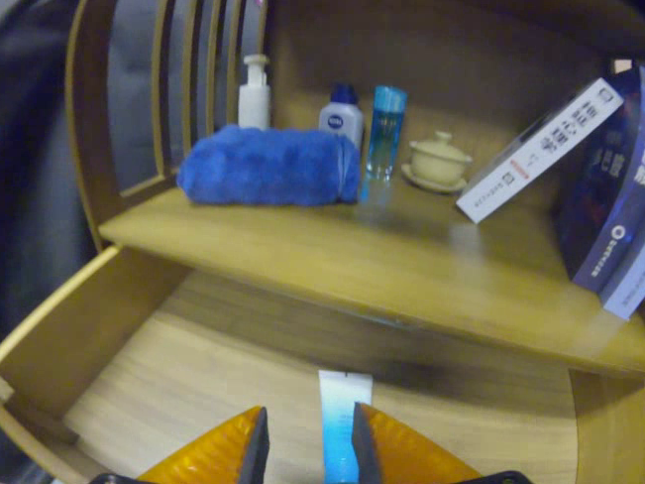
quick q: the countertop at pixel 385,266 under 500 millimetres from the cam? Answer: yep
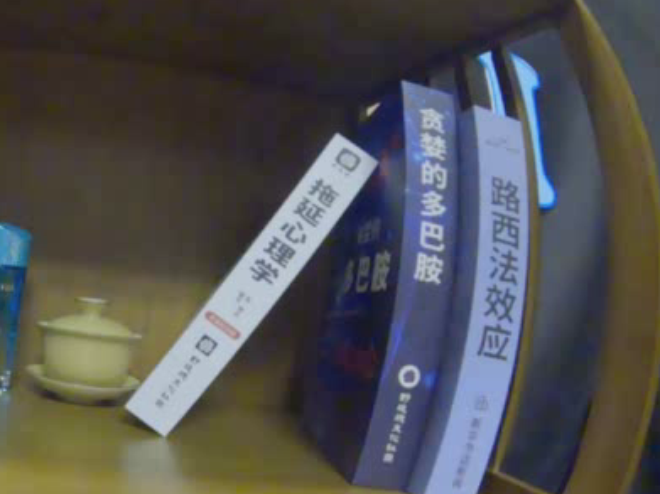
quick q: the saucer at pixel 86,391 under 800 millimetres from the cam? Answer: yep
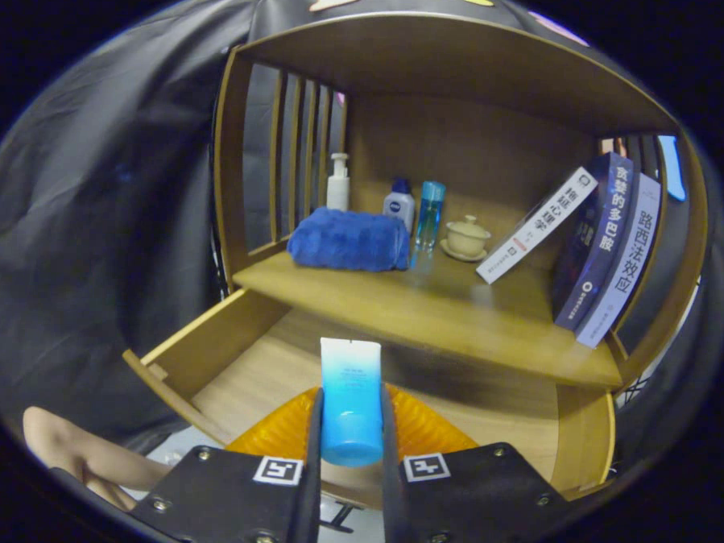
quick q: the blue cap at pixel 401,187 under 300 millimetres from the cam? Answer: nope
